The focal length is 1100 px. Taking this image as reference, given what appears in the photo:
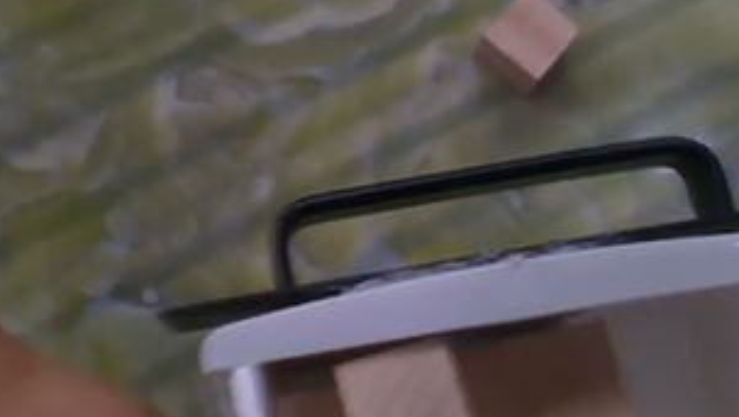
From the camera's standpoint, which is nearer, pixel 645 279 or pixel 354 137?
pixel 645 279

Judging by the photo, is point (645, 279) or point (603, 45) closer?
point (645, 279)

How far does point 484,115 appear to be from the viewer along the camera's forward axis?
1.612 feet

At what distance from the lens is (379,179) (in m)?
0.485

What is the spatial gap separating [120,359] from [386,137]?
0.150 m

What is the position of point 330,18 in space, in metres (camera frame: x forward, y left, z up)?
(0.496, 0.018, 0.086)

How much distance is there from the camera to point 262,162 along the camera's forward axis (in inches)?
19.04

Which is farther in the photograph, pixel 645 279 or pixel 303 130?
pixel 303 130

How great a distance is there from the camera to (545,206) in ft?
1.592

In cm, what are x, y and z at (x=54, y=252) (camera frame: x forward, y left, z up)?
(47.3, 13.6, -1.9)

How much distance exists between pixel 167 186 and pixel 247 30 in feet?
0.261

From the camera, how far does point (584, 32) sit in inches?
19.68

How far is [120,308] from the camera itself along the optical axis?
0.470 metres

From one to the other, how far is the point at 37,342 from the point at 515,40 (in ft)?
0.789

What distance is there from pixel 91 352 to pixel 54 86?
0.390 ft

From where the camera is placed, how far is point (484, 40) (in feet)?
1.555

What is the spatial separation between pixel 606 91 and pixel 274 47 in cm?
15.0

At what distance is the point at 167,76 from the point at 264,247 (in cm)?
8.9

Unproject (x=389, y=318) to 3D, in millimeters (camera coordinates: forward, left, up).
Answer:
(269, -5, -27)

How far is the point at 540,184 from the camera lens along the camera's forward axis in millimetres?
487

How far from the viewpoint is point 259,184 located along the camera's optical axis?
482 mm
